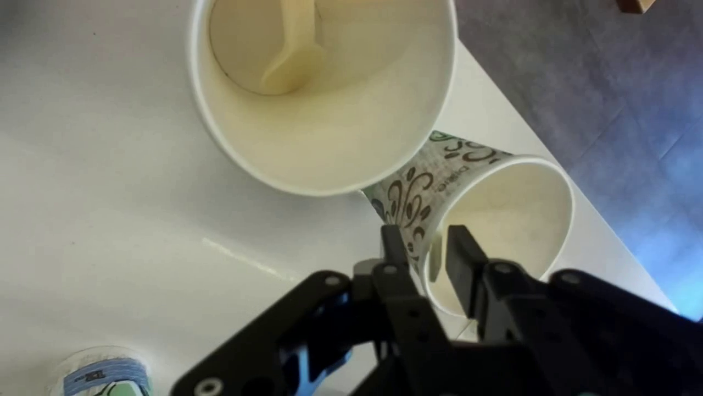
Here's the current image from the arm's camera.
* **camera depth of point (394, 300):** 10.4 centimetres
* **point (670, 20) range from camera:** 149.9 centimetres
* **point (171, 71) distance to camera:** 20.8 centimetres
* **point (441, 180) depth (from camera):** 17.4 centimetres
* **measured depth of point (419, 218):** 17.4 centimetres
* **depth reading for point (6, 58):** 18.2 centimetres
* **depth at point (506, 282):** 11.8 centimetres
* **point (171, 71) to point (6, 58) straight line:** 6.8 centimetres
